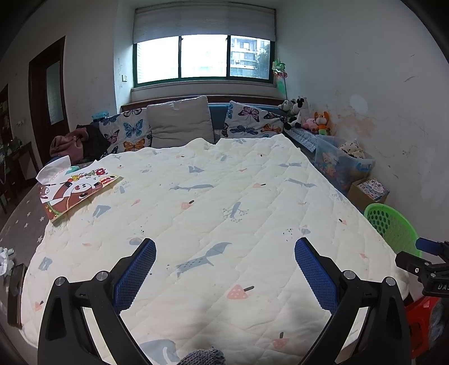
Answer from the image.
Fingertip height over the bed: 12.4cm
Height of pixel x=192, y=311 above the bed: 0.0cm
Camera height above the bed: 22.8cm
